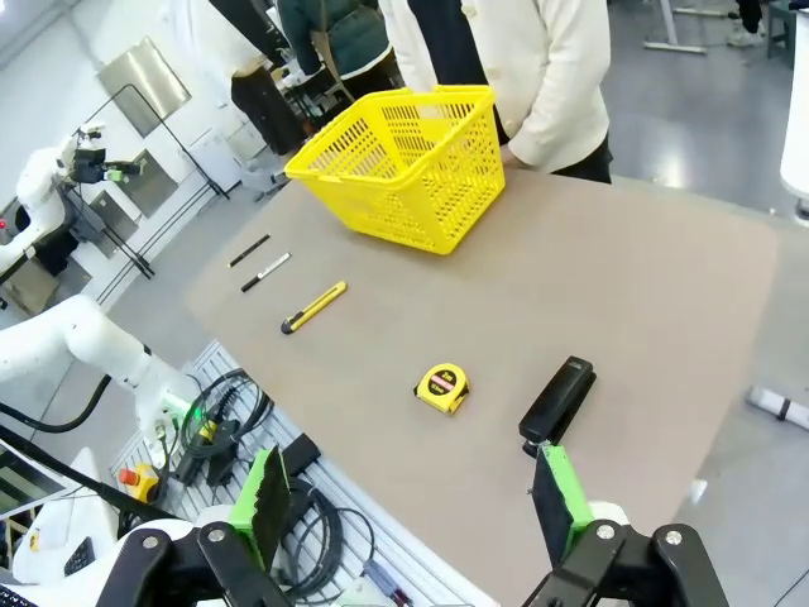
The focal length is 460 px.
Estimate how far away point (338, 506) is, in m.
0.719
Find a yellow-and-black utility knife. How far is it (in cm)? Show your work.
Pixel: (314, 309)
Edge pixels: (282, 331), (346, 283)
Apparent span = √((346 - 282)² + (331 - 283)²) = 80 px
Actual span ≈ 14.7 cm
Distance from the camera = focal length · actual span / apparent span = 460 · 14.7 / 80 = 84.5 cm
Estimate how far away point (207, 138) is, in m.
3.953
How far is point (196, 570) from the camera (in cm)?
8.8
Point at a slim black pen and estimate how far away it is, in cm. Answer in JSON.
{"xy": [250, 249], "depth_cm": 109.6}
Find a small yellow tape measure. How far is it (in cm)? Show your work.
Pixel: (443, 387)
Edge pixels: (431, 406), (458, 365)
Apparent span = √((458 - 431)² + (406 - 365)²) = 49 px
Actual span ≈ 6.4 cm
Distance from the camera = focal length · actual span / apparent span = 460 · 6.4 / 49 = 60.1 cm
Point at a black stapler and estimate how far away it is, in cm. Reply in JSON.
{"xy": [558, 402], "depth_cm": 46.1}
